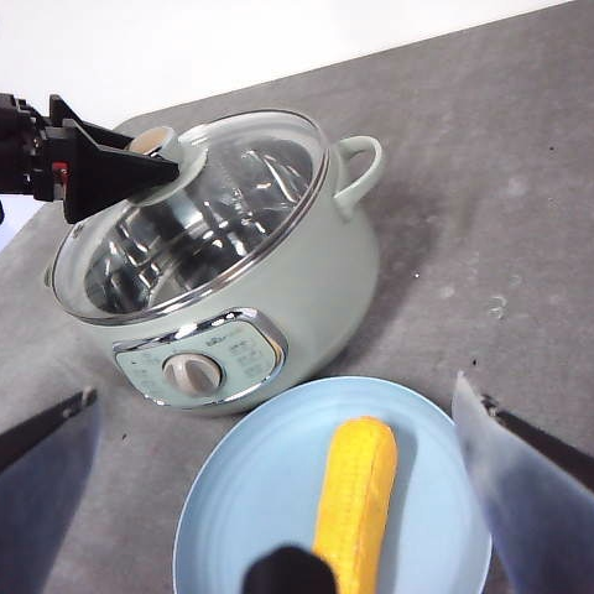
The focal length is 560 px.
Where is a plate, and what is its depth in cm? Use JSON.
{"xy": [250, 506], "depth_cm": 38.0}
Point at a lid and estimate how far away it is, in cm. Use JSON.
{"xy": [160, 250], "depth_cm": 52.2}
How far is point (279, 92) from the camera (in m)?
0.855
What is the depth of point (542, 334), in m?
0.380
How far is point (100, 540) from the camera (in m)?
0.422
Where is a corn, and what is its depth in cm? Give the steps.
Position in the image: (363, 452)
Endpoints: (321, 499), (387, 511)
Size in pixels = √((387 - 321)² + (511 - 499)²) = 67 px
Real size ≈ 3.9 cm
Depth = focal length · real size / size in pixels = 560 · 3.9 / 67 = 32.6 cm
